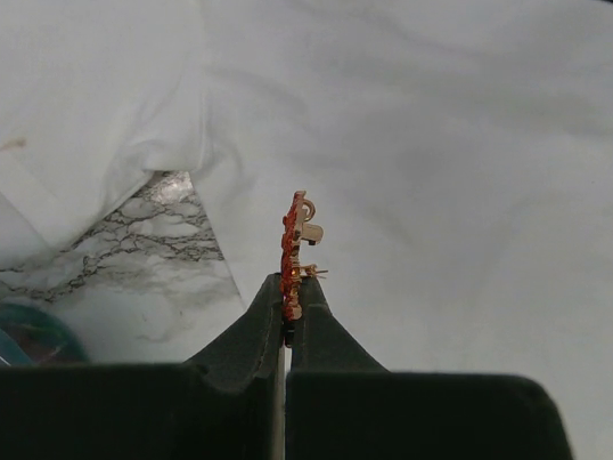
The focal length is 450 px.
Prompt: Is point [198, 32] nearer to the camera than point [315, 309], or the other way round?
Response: point [315, 309]

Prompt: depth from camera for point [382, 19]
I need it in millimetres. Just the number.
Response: 239

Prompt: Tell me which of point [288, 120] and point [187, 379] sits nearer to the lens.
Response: point [187, 379]

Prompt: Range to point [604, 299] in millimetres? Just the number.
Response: 264

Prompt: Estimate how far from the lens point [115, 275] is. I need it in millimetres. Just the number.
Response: 274

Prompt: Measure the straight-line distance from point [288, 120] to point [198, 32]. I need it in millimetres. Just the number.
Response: 67

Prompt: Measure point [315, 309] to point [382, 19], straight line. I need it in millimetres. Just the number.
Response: 189

